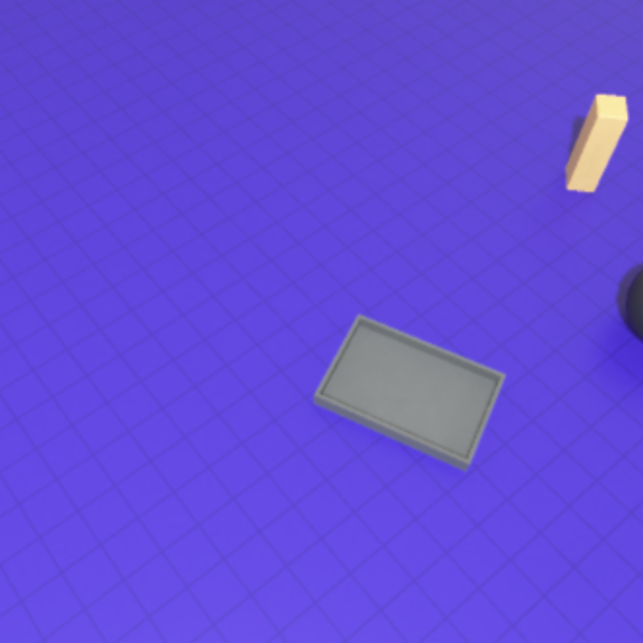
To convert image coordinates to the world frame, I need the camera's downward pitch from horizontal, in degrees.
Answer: 57
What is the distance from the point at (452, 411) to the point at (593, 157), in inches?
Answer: 8
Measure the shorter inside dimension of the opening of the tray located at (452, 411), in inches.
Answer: 2
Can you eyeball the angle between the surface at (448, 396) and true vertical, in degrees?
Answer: 90
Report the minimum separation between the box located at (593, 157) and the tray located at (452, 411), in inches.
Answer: 7
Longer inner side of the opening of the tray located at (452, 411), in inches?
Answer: 4
